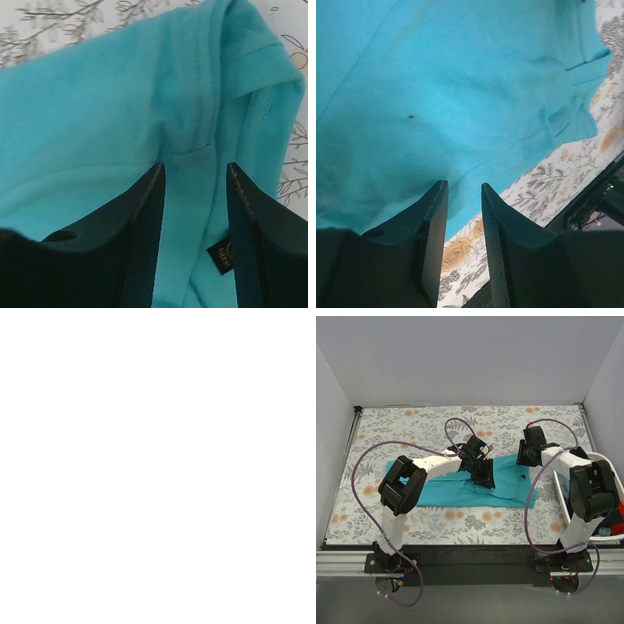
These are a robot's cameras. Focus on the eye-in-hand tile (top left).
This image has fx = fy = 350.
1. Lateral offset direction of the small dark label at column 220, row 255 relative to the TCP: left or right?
right
